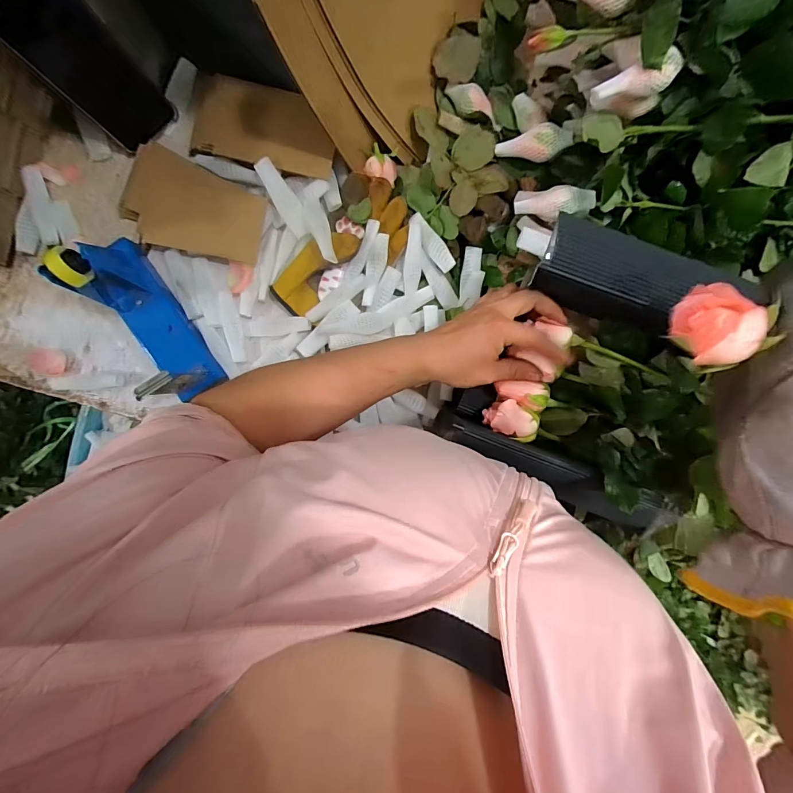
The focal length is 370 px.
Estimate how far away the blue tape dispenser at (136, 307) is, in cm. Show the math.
Opposite edges: (79, 247), (227, 379)
Actual size: about 22.7 cm
Size in the image = sqrt((227 - 79)^2 + (379 - 247)^2) = 198 px
Depth = focal length * actual size / size in the image = 370 * 22.7 / 198 = 42.4 cm
